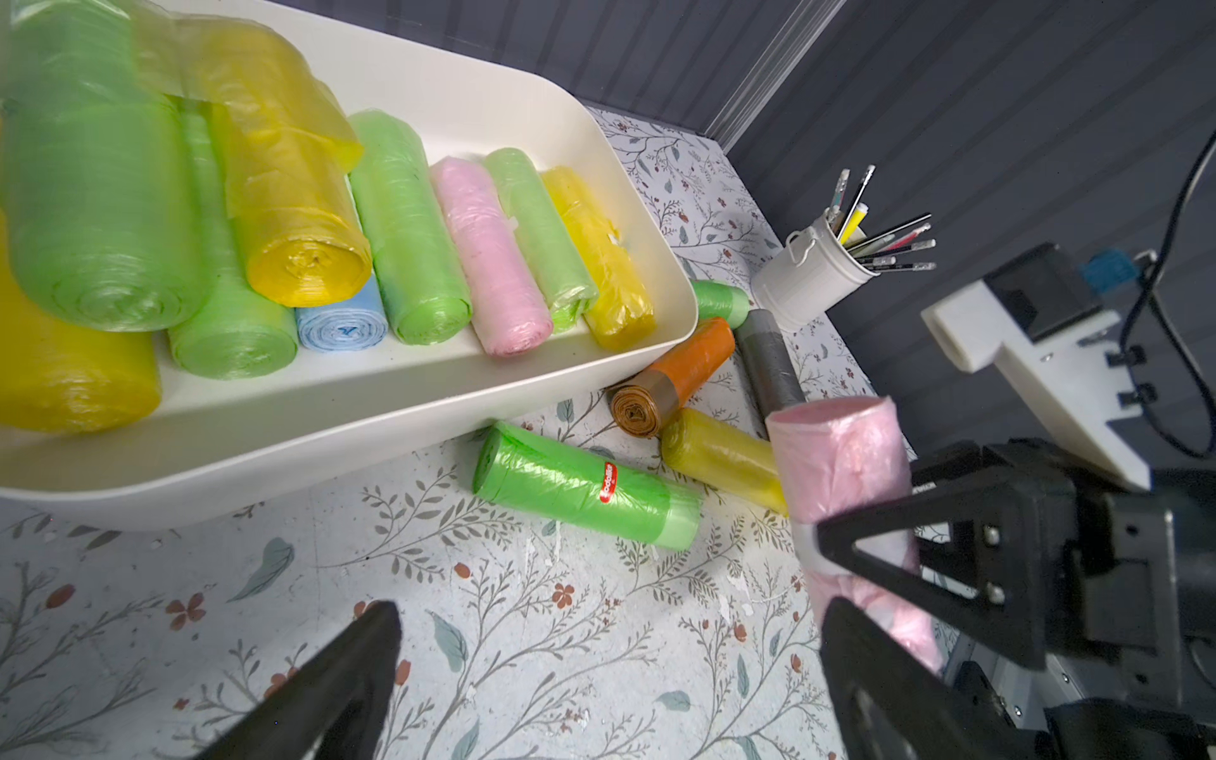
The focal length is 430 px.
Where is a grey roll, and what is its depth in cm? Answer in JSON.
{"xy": [767, 363], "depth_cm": 43.4}
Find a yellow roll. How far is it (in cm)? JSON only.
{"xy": [717, 455], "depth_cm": 32.3}
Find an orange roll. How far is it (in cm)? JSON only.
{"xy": [678, 376], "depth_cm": 33.5}
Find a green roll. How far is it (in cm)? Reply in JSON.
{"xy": [586, 488], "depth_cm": 25.4}
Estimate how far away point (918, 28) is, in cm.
53.8
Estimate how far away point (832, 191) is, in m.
0.64
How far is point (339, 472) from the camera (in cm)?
21.1
